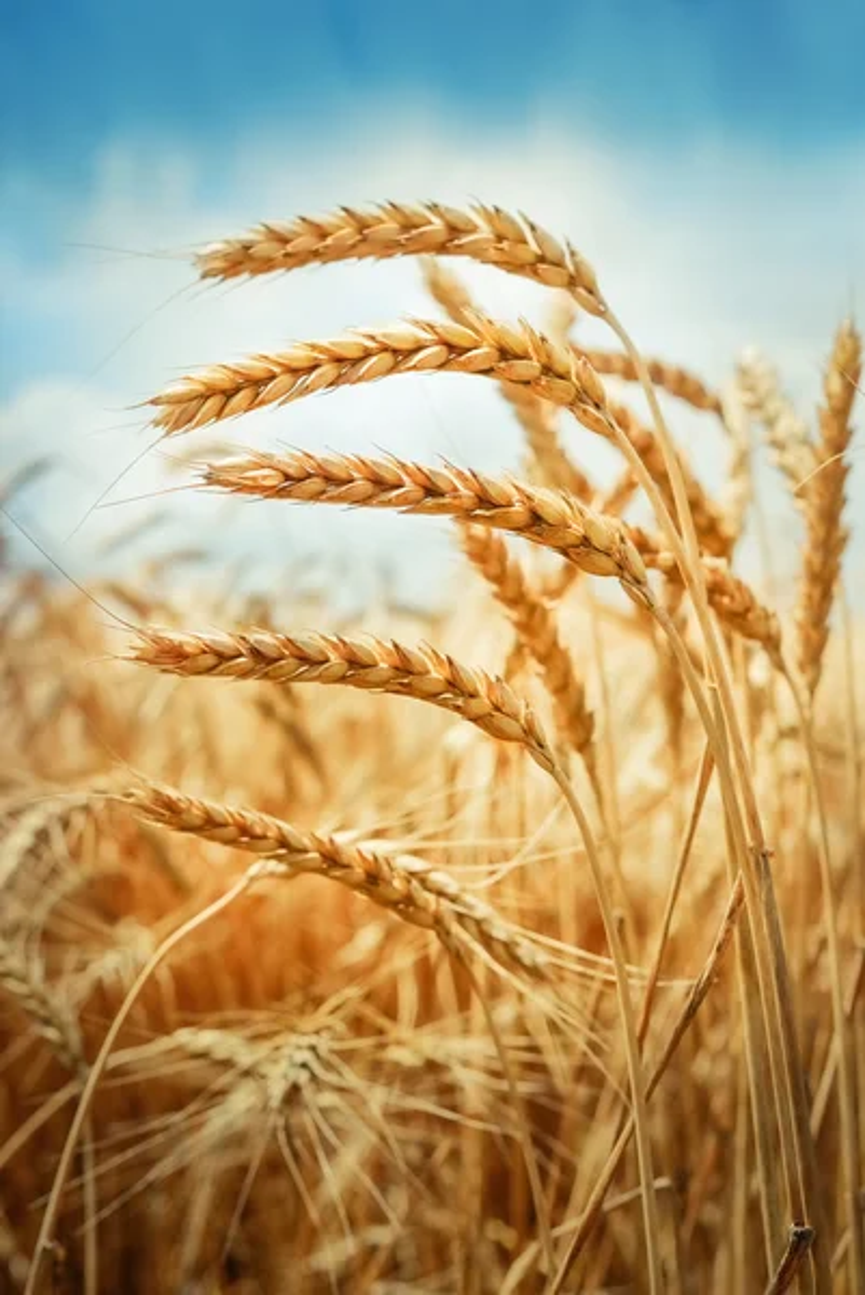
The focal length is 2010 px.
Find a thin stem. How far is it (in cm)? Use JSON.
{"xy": [626, 1030], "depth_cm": 39.5}
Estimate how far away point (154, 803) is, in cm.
41.2
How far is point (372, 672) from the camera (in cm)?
39.0
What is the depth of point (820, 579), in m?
0.502
